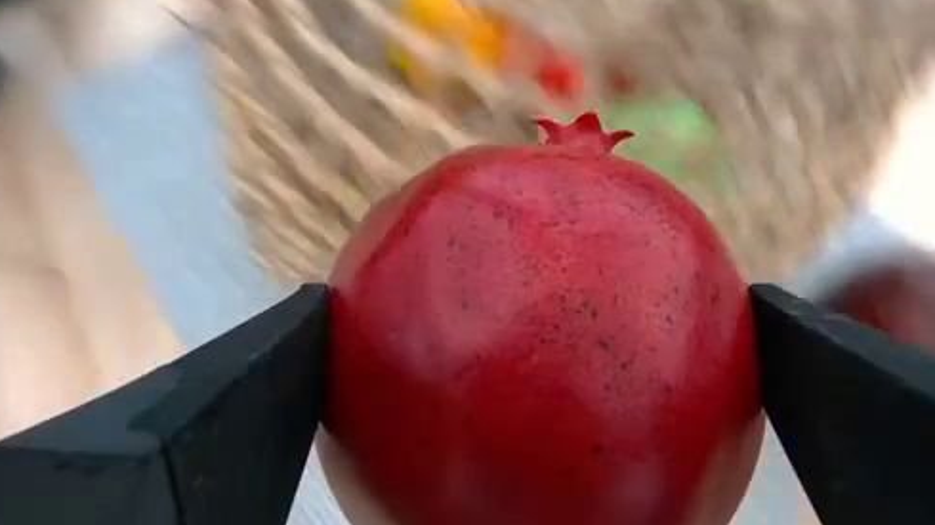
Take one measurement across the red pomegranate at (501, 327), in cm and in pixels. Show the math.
Actual size ≈ 6.6 cm
Edge pixels: (332, 327), (752, 327)
Size in pixels = 752 - 332 = 420 px
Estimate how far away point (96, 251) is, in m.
0.365
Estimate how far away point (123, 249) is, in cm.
36.5
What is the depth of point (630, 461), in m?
0.079
